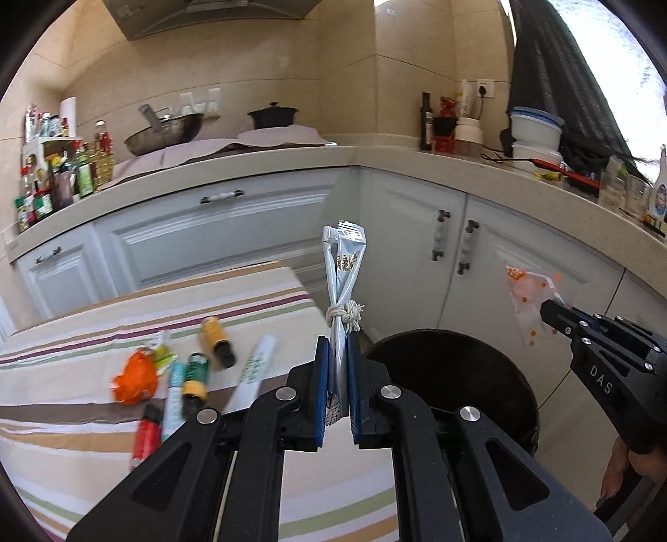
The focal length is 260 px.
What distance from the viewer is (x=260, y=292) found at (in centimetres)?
36.0

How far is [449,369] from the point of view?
386 millimetres

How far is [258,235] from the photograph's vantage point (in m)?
0.712

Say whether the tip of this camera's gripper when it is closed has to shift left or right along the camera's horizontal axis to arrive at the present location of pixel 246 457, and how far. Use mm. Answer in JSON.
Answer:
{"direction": "left", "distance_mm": 21}

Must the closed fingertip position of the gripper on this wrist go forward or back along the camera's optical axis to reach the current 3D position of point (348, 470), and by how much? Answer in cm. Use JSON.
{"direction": "forward", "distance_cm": 2.0}

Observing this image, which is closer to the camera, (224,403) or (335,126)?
(224,403)

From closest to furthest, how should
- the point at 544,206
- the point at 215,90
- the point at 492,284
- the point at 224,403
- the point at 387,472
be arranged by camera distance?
1. the point at 387,472
2. the point at 224,403
3. the point at 544,206
4. the point at 492,284
5. the point at 215,90

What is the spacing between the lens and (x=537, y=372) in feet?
1.195

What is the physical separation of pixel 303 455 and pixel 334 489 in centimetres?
3.7

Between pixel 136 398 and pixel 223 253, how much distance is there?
0.569m

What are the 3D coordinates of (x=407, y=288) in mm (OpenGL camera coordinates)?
(199, -24, -710)

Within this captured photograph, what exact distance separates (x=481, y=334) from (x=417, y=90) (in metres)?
0.890

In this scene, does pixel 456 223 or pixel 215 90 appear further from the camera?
pixel 215 90

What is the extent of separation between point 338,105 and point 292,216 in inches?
24.74

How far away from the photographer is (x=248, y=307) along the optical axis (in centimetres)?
32.6

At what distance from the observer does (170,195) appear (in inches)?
20.86

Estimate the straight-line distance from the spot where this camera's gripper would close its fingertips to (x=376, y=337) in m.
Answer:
0.855

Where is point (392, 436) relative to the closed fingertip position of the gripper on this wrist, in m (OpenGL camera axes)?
(0.016, -0.011, 0.068)

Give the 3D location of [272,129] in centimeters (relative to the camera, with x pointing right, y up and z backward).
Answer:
(-21.9, 51.3, -74.3)

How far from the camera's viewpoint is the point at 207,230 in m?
0.630

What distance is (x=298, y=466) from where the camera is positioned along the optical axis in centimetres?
15.3

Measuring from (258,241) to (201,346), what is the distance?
0.505 metres

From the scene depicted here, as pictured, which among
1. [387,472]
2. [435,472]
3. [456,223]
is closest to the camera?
[435,472]

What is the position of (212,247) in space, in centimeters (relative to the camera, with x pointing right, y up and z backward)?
(-35.3, 9.1, -65.9)

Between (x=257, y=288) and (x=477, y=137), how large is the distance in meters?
0.883

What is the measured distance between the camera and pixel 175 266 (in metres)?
0.626

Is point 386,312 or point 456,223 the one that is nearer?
point 456,223
